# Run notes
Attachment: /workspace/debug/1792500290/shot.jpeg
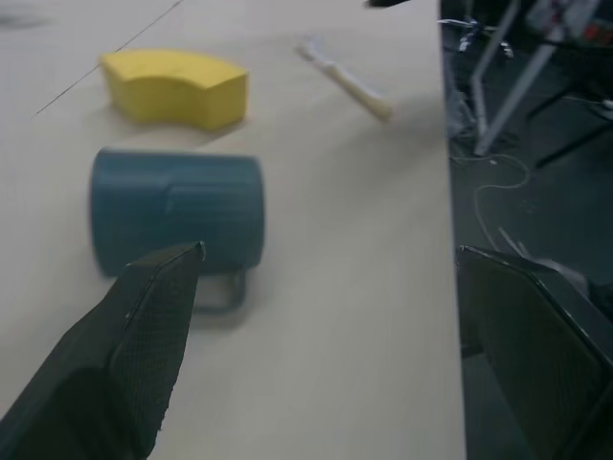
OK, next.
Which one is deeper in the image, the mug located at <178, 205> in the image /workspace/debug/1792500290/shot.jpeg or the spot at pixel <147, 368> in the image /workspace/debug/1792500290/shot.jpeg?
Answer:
The mug located at <178, 205> in the image /workspace/debug/1792500290/shot.jpeg.
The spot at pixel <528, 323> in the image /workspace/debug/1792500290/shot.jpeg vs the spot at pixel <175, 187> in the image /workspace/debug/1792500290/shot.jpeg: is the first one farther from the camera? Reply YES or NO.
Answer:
NO.
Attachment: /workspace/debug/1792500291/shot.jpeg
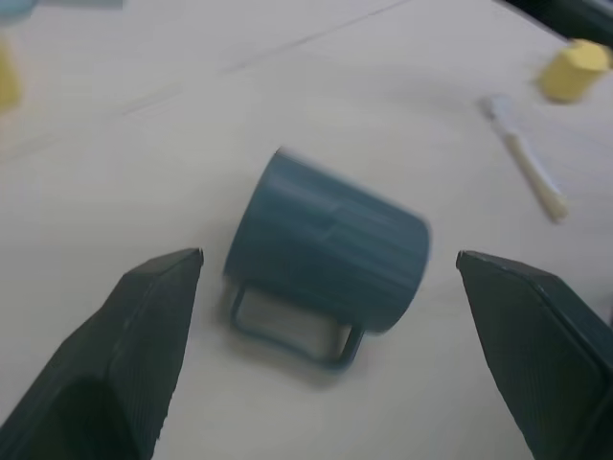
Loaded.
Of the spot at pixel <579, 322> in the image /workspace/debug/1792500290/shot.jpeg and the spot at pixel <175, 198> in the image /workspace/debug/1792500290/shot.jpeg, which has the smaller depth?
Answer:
The spot at pixel <579, 322> in the image /workspace/debug/1792500290/shot.jpeg.
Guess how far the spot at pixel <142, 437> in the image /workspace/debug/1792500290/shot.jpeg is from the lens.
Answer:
~6.5 cm.
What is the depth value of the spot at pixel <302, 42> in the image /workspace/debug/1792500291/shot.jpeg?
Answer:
~35.5 cm.
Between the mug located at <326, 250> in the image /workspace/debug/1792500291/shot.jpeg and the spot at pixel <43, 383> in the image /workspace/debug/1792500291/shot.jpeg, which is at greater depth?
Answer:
The mug located at <326, 250> in the image /workspace/debug/1792500291/shot.jpeg.
